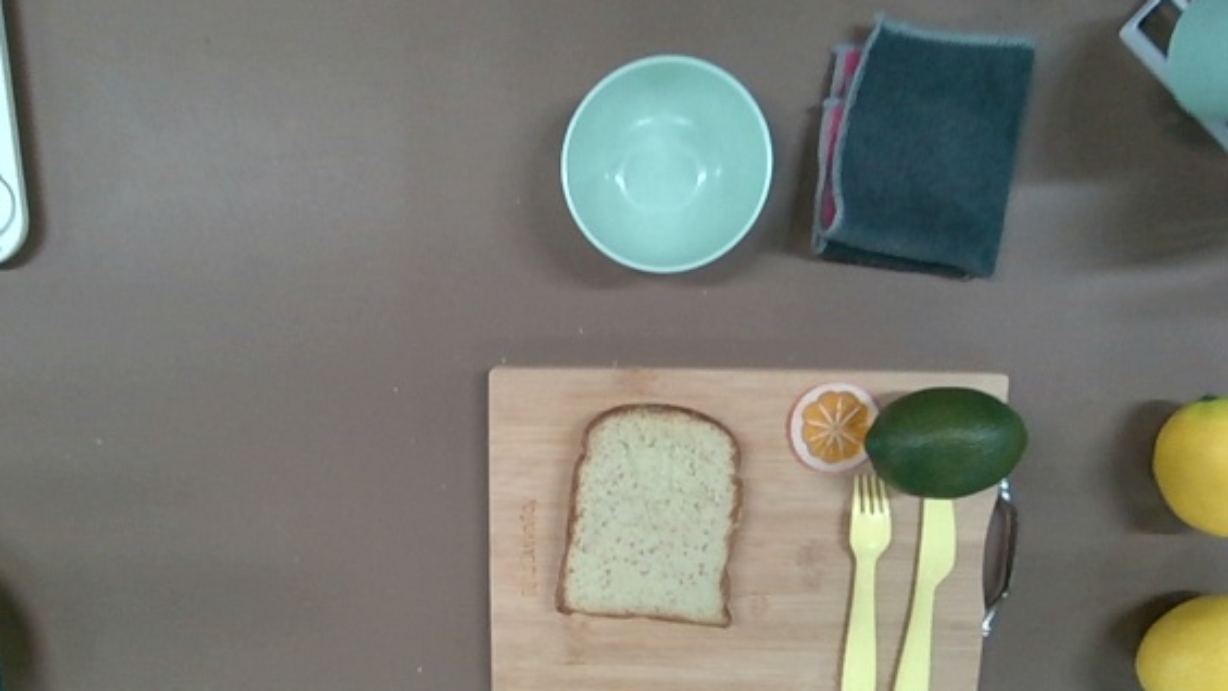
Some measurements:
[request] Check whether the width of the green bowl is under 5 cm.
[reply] No.
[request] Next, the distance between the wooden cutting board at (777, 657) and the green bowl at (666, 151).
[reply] 34.1 cm.
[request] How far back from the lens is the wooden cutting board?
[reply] 56.8 cm.
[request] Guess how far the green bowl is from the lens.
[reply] 51.8 cm.
